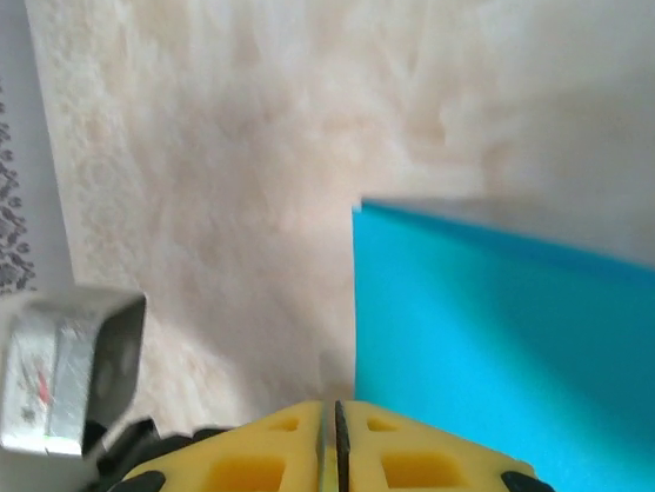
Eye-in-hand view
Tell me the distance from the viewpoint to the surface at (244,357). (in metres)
0.231
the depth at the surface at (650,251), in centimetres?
8.7
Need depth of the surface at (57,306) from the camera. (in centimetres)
13.3
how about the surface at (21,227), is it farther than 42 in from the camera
nope
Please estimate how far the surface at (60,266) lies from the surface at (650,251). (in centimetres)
67.3
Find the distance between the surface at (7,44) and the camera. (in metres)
0.571
